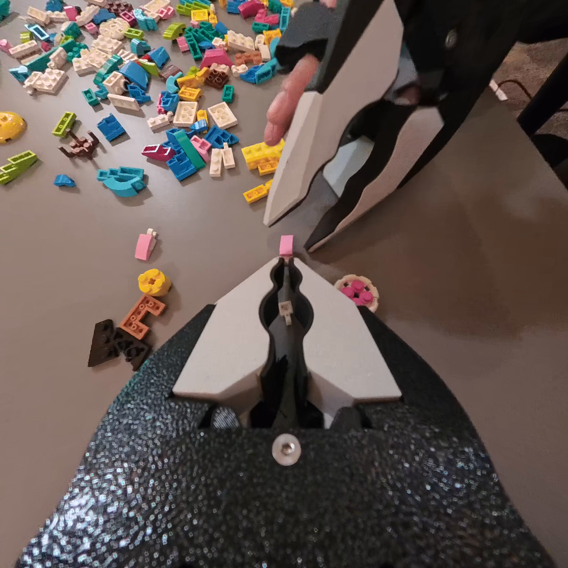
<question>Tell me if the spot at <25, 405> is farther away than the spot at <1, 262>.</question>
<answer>No</answer>
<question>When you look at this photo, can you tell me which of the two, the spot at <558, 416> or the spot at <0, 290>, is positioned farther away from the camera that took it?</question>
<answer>spot at <0, 290></answer>
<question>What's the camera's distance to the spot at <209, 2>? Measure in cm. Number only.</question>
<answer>24.3</answer>
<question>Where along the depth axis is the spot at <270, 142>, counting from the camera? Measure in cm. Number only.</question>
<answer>14.1</answer>
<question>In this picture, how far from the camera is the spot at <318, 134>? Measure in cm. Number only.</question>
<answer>11.0</answer>
